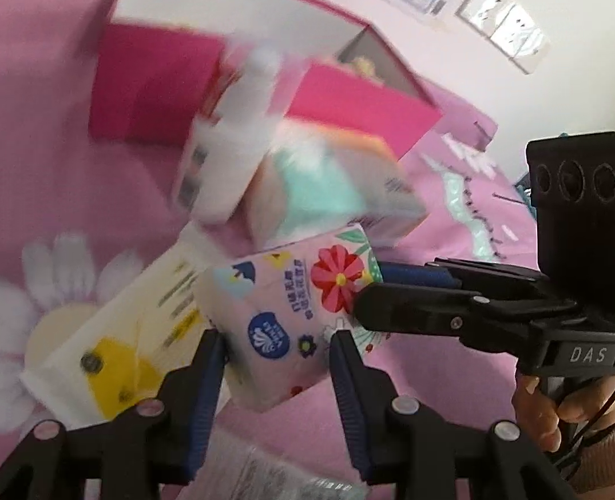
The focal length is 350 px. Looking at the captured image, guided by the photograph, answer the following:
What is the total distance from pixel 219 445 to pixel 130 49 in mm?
214

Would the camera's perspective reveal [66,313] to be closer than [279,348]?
No

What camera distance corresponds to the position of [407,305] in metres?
0.128

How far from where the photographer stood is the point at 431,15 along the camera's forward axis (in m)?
0.391

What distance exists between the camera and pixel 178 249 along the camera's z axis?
0.594 ft

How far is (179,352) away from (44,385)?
0.228 ft

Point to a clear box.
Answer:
(227,151)

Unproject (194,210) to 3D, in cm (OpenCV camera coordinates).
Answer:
(-6.7, -2.4, 20.0)

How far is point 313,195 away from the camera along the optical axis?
0.193 meters

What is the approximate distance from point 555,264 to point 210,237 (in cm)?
20.1

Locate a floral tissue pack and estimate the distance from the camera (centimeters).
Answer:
[285, 317], 11.7 centimeters

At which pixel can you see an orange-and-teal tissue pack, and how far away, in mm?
(330,185), 203 mm

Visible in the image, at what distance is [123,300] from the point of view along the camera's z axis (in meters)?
0.152

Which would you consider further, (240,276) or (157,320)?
(157,320)

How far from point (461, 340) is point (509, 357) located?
0.777ft

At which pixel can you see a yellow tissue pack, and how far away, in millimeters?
(119, 345), 139 millimeters

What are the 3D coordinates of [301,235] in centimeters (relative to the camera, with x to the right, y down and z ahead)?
(-0.3, -0.8, 21.0)

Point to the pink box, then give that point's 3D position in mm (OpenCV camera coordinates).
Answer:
(153, 82), at (-91, -102, 181)

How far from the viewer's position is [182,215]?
20.5 centimetres

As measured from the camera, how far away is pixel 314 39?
358 millimetres

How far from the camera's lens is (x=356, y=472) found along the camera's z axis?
16.8 centimetres
